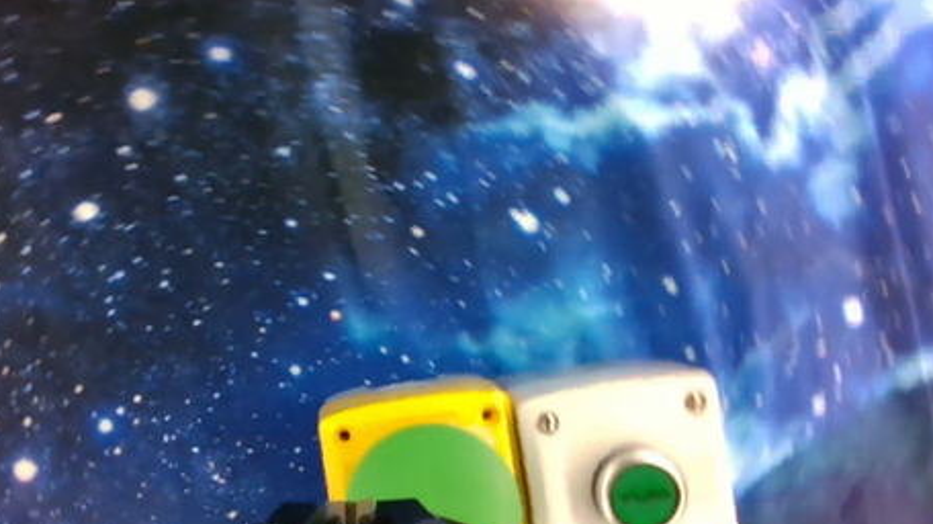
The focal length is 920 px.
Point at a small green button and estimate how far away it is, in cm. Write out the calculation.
Pixel: (645, 490)
Edges: (608, 497), (680, 497)
Size in pixels = 680 - 608 = 72 px
Actual size ~ 2.4 cm
Distance from the camera = focal length * actual size / size in pixels = 920 * 2.4 / 72 = 30.7 cm
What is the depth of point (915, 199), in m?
0.397
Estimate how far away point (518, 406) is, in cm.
33.0
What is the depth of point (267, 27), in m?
0.393
